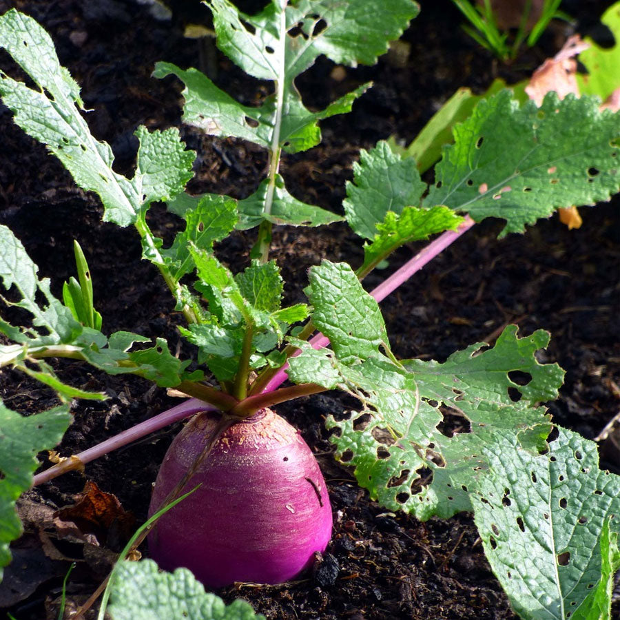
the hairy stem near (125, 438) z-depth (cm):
51.3
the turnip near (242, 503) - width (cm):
8.0
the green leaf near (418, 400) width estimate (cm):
9.2
